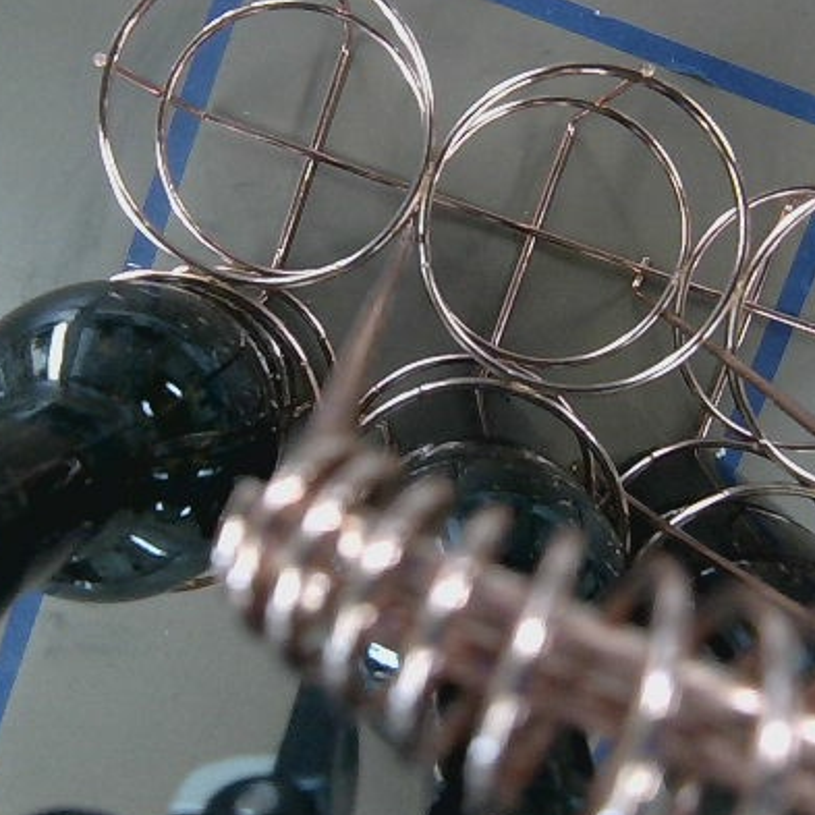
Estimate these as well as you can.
Prompt: What 3D move, in the hand's own frame, puts the fingertips on the bottle at 104,417?
a) left 76 millimetres; up 42 millimetres; forward 28 millimetres b) left 76 millimetres; down 42 millimetres; forward 28 millimetres c) right 76 millimetres; down 42 millimetres; forward 28 millimetres d) right 76 millimetres; up 42 millimetres; forward 28 millimetres
Response: a)

